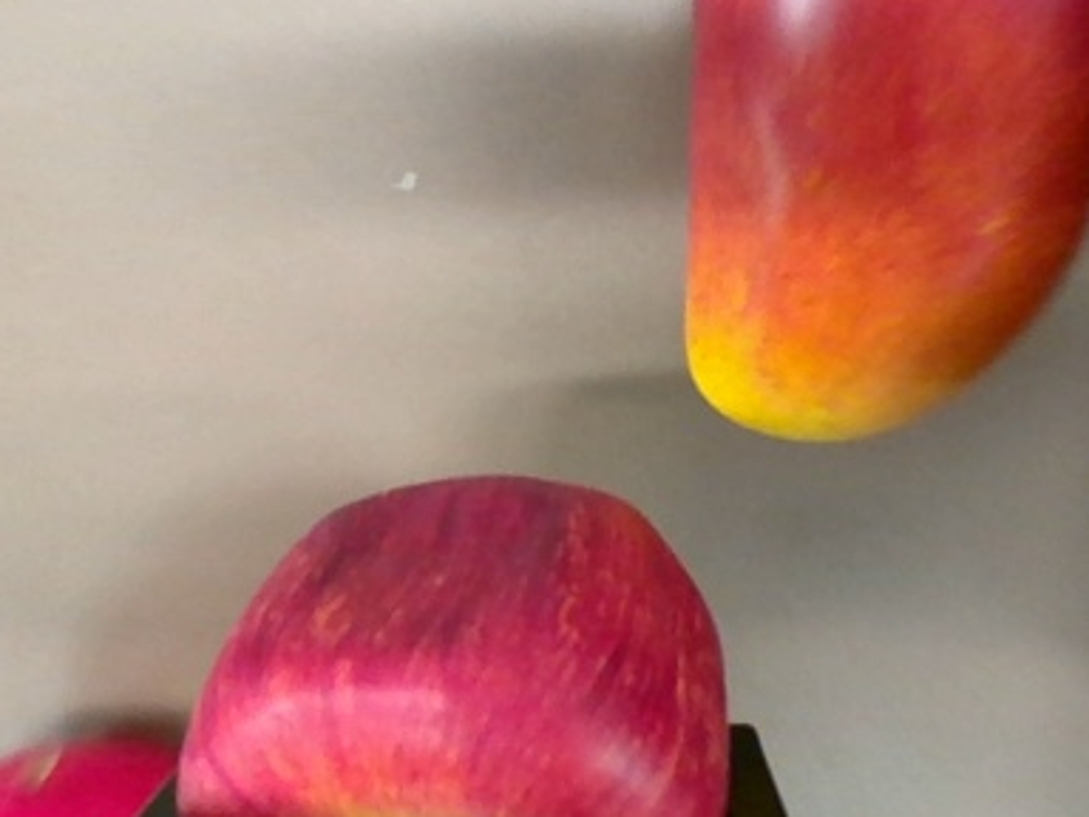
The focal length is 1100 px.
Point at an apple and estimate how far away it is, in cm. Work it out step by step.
Position in the image: (455, 761)
Edge pixels: (182, 753), (724, 753)
Size in pixels = 724 - 182 = 542 px
True size ~ 5.9 cm
Distance = focal length * true size / size in pixels = 1100 * 5.9 / 542 = 12.0 cm
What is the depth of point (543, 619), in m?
0.12
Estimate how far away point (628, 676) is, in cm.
11.6
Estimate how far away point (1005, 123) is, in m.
0.14
